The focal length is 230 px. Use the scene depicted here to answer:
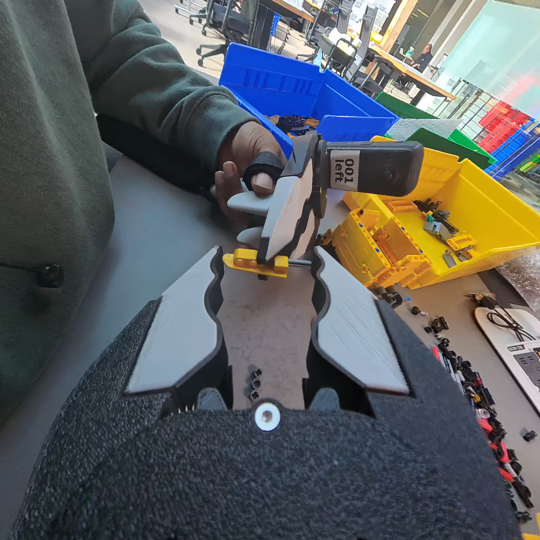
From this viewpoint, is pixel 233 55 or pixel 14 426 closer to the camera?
pixel 14 426

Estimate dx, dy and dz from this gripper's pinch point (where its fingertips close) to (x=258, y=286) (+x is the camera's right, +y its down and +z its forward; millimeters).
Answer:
(-12, 31, 76)

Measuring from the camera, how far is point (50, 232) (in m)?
0.13

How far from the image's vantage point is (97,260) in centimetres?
17.3

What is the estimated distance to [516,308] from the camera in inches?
14.96

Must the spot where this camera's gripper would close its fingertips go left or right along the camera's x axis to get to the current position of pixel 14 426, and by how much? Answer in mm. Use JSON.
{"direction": "left", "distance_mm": 137}

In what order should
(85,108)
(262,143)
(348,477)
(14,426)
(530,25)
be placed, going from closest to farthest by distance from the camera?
(348,477) → (14,426) → (85,108) → (262,143) → (530,25)

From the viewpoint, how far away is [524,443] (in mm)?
226

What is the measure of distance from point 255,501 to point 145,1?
5.08 m

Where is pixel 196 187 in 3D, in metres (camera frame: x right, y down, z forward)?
(-0.089, -0.101, 0.275)

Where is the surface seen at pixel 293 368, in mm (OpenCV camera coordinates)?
(20, 84, 193)

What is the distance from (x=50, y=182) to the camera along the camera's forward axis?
0.13 metres

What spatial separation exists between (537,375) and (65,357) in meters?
0.49

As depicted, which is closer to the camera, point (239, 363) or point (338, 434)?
point (338, 434)

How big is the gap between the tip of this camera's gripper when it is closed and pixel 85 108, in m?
0.17

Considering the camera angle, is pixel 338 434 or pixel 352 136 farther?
pixel 352 136

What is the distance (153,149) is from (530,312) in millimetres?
632

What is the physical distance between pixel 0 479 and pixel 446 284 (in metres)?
0.47

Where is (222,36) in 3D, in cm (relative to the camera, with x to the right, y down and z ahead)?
(-68.6, -336.3, 326.1)

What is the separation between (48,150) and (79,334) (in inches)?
4.51

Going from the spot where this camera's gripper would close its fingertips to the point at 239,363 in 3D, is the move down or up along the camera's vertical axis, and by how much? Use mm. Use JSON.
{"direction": "down", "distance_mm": 89}

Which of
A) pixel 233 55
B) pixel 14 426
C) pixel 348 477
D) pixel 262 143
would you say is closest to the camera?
pixel 348 477

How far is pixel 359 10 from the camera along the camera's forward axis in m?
3.70

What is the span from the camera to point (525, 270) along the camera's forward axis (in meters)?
0.41

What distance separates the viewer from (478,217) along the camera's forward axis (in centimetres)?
43.8

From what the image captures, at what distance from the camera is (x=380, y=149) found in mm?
199

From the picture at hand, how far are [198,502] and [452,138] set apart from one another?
97.7 centimetres
